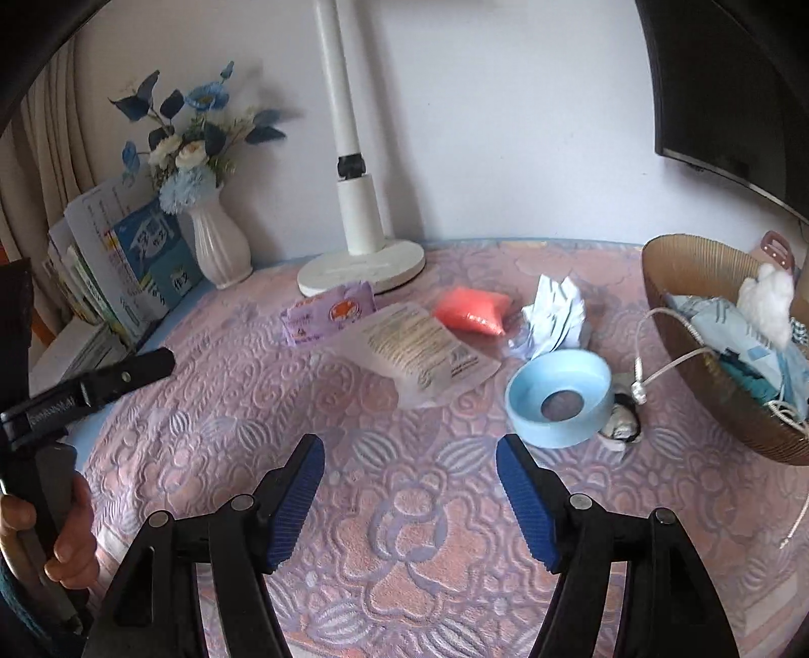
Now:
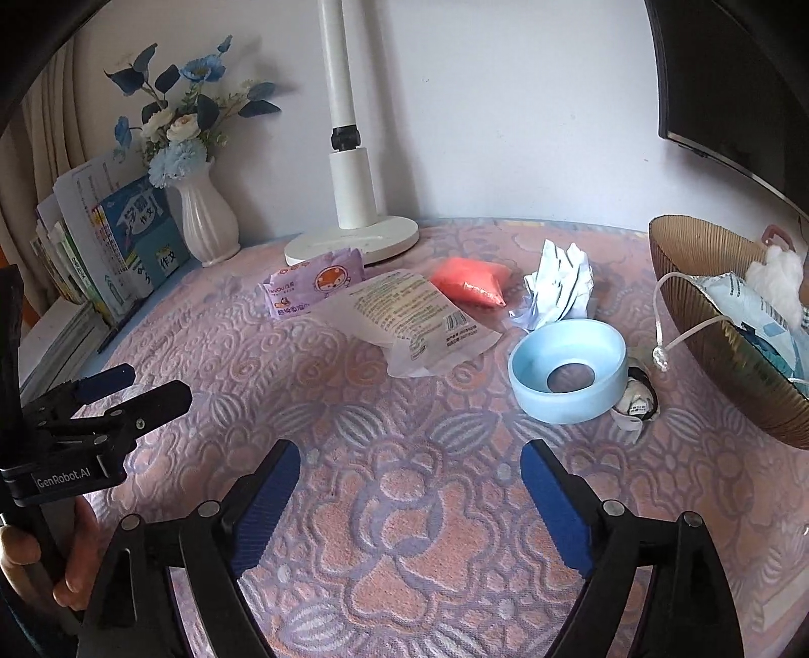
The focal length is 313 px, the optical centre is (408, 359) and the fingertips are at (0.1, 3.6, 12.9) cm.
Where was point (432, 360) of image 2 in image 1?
[438, 390]
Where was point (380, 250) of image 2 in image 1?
[389, 279]
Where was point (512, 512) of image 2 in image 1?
[507, 525]
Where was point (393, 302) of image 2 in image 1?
[402, 339]
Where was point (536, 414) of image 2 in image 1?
[530, 438]
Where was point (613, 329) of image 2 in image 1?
[601, 359]
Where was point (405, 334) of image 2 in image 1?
[413, 370]
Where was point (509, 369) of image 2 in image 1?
[507, 397]
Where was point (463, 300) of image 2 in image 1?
[466, 331]
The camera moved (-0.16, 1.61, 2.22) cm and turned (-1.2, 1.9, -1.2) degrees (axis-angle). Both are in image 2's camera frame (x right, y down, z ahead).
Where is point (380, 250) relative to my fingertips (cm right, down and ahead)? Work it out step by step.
Same point in image 1: (389, 279)
Lens distortion: too large to triangulate
Depth ≈ 28.7 cm
Right of the camera ≈ -2.6 cm
Down from the camera ≈ -10.5 cm
Offset = (right, down, depth) - fingertips = (-2.6, -10.5, 28.7) - (0.1, 3.6, 12.9) = (-2.7, -14.1, 15.8) cm
Between the fingers? no
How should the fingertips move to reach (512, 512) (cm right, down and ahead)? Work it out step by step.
Same point in image 1: (507, 525)
Lens distortion: too large to triangulate
Depth ≈ 12.3 cm
Right of the camera ≈ 4.7 cm
Down from the camera ≈ 6.9 cm
Offset = (right, down, depth) - fingertips = (4.7, 6.9, 12.3) - (0.1, 3.6, 12.9) = (4.6, 3.3, -0.6) cm
Between the fingers? no
